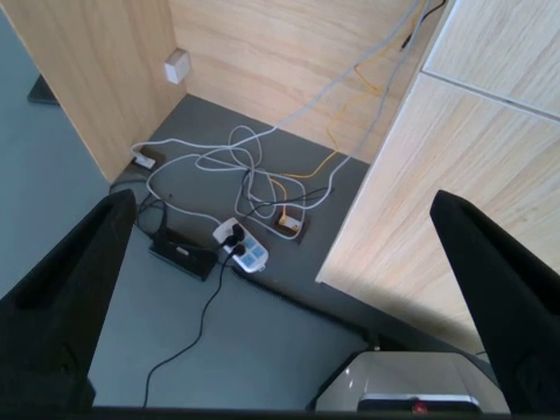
The depth of point (357,212) is 28.0in.
From where the picture was taken, point (434,181) is about 22.5in away.
The power strip at (247,242) appears at a camera distance of 43.0in.
Point (376,217) sits 27.6in from the camera.
